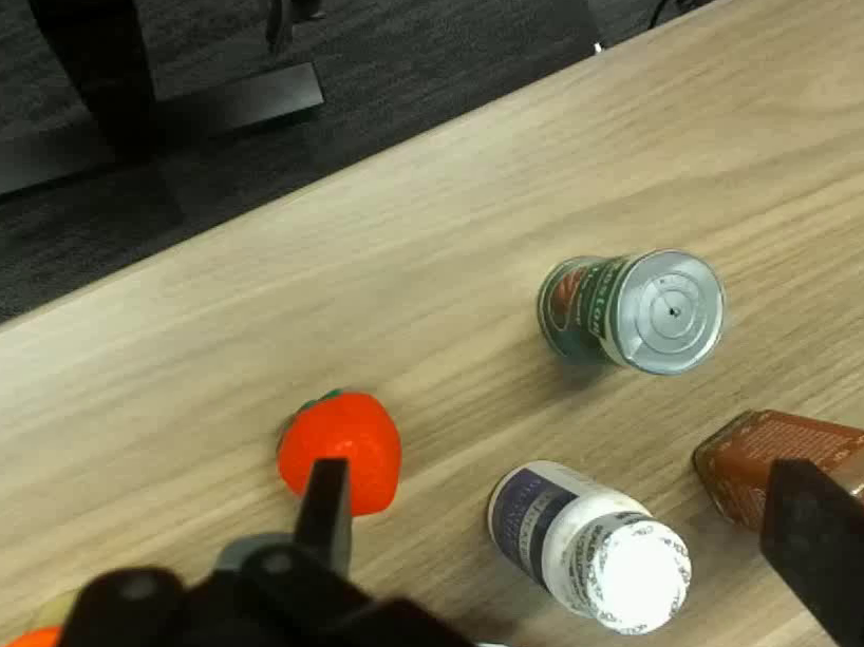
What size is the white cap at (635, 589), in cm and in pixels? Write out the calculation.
True span ≈ 4.1 cm
Endpoints: (631, 633), (643, 515)
Span in the image = √((643 − 631)² + (633 − 515)²) = 119 px
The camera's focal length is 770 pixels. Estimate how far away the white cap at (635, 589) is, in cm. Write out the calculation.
Depth = focal length × true span ÷ span in the image = 770 × 4.1 ÷ 119 = 26.5 cm
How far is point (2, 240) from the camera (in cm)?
121.7
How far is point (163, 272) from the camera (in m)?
0.29
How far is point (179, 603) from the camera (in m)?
0.11
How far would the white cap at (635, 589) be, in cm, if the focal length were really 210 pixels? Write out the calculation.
Depth = focal length × true span ÷ span in the image = 210 × 4.1 ÷ 119 = 7.2 cm
